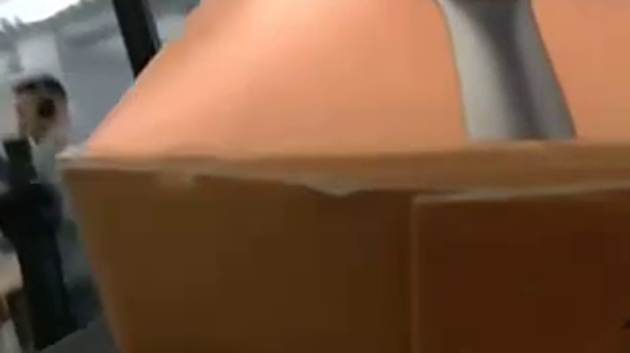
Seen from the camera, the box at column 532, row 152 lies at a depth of 0.05 m.
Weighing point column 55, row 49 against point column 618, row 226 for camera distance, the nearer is point column 618, row 226.
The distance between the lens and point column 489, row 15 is 0.06 m.
